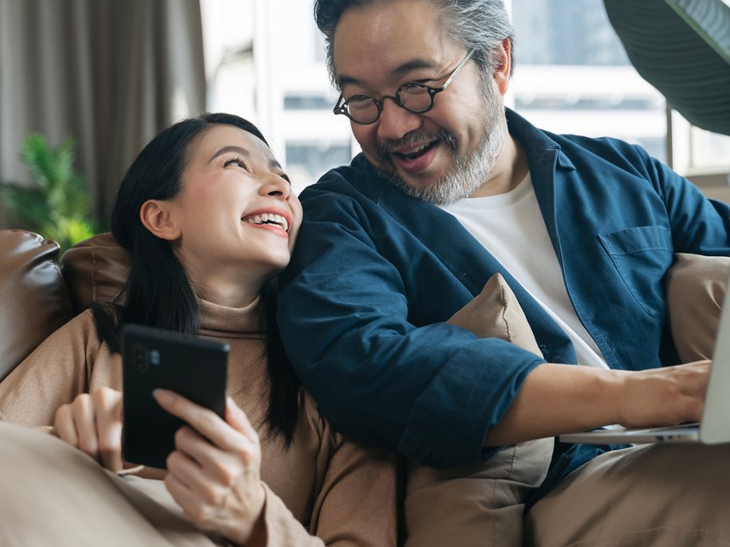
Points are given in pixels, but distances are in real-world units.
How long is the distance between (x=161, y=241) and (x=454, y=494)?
68cm

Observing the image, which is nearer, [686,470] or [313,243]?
[686,470]

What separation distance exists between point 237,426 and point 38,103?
5.11 metres

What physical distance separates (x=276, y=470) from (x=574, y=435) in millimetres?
506

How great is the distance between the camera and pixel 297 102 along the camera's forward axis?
195 inches

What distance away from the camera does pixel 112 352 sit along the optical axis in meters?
1.51

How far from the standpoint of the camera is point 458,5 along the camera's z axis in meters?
1.76

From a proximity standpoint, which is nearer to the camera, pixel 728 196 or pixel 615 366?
pixel 615 366

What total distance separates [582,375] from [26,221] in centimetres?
477

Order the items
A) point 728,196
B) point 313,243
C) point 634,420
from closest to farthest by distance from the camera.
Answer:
point 634,420 → point 313,243 → point 728,196

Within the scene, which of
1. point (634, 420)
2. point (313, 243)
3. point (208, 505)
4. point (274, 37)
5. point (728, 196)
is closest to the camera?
point (208, 505)

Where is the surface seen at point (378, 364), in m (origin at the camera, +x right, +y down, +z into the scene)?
(0.02, 0.12, 1.27)

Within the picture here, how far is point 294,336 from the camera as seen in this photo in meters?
1.38

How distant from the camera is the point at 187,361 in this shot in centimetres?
90

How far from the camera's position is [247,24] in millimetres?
5078

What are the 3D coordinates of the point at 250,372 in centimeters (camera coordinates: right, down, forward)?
(-18, 15, 152)

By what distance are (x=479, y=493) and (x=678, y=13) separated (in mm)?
1396

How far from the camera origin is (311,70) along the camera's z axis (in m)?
4.95

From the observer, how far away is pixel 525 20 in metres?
4.75

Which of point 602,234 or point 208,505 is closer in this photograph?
point 208,505

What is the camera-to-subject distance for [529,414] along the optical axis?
1.19 metres

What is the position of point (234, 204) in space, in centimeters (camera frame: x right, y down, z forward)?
(-21, -11, 156)

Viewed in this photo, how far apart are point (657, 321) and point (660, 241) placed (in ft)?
0.50
